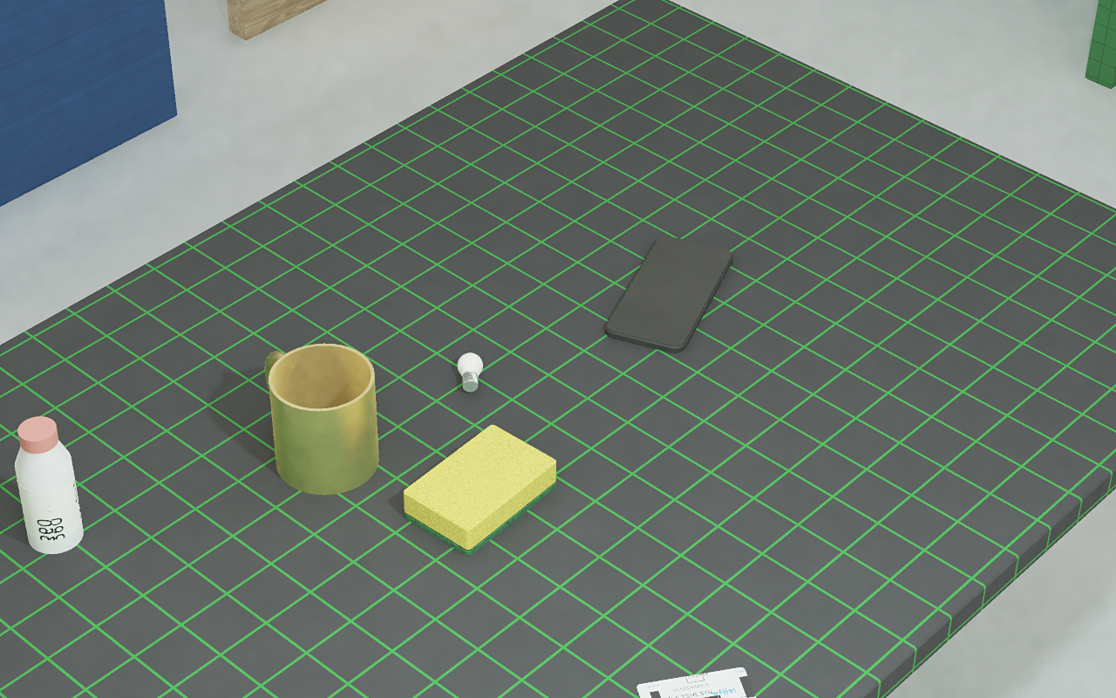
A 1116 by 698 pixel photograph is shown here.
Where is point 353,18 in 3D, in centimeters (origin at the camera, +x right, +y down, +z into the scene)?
(-34.2, -55.2, 384.9)

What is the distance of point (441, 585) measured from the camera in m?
1.85

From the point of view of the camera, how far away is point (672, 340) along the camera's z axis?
81.83 inches

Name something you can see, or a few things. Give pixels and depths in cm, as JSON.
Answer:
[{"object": "phone", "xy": [669, 294], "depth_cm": 213.2}, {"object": "bulb", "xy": [470, 371], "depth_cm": 202.7}]

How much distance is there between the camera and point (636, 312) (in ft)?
6.92

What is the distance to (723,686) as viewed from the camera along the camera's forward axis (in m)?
1.76

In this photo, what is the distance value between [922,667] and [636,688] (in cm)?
103.1

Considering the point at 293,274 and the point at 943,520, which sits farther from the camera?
the point at 293,274

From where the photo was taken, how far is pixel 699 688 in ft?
5.78

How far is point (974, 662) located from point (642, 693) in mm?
1062

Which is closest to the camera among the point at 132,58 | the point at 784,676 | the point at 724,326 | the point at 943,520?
the point at 784,676

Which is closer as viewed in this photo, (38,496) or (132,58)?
(38,496)

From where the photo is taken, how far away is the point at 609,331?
2090 mm

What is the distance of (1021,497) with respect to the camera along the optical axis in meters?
1.93

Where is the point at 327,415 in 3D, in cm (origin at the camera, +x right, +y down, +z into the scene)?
(-18.8, 5.4, 187.3)

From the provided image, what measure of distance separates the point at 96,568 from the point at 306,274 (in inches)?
16.40

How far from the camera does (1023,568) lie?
189.8 centimetres

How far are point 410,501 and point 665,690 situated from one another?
27.6 centimetres
